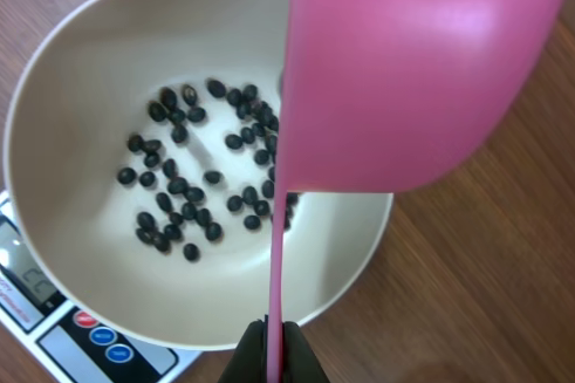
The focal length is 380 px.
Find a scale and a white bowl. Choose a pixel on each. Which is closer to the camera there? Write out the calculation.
Scale: at (113, 370), depth ≈ 22.6 cm
White bowl: at (142, 41), depth ≈ 18.8 cm
Compare the depths: 18.8 < 22.6
Closer: white bowl
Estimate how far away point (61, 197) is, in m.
0.18
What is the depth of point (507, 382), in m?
0.29
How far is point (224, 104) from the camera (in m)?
0.23
